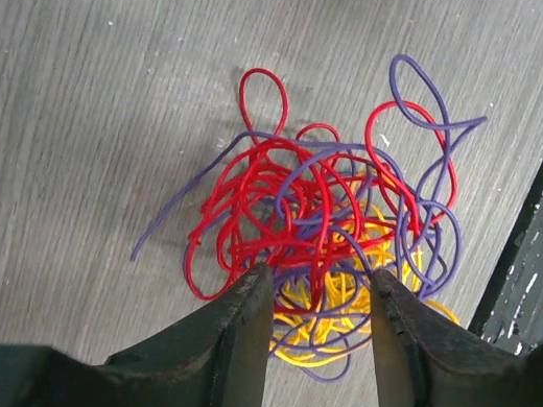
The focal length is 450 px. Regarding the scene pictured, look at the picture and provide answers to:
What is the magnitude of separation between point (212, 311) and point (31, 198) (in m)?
0.124

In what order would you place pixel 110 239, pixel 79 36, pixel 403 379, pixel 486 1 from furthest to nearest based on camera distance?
pixel 486 1
pixel 110 239
pixel 79 36
pixel 403 379

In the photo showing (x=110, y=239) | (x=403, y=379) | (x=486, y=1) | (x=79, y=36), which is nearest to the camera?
(x=403, y=379)

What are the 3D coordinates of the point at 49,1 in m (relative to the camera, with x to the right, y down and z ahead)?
(-0.081, -0.074, 0.179)

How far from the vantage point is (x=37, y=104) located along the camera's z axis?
18.6 cm

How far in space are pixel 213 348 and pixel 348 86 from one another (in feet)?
0.555

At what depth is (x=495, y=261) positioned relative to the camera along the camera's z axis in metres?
0.279

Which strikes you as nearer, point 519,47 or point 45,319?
point 45,319

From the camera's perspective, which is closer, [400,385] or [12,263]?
[400,385]

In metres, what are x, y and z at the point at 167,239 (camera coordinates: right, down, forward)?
(-0.047, 0.017, 0.213)

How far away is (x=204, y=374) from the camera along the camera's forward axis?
0.069 meters

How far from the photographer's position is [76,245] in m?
0.202

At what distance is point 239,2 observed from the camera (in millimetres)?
198

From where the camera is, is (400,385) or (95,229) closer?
(400,385)

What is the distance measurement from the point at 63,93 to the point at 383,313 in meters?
0.151

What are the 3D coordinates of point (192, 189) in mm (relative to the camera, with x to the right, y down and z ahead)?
(-35, -6, 211)

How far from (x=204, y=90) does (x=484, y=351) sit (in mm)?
162

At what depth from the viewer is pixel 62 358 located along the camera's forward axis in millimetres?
40

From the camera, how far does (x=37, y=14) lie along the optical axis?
179mm

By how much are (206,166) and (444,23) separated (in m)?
0.143

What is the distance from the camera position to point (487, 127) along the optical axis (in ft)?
0.826

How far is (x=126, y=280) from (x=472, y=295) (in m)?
0.209

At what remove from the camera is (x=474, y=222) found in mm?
266
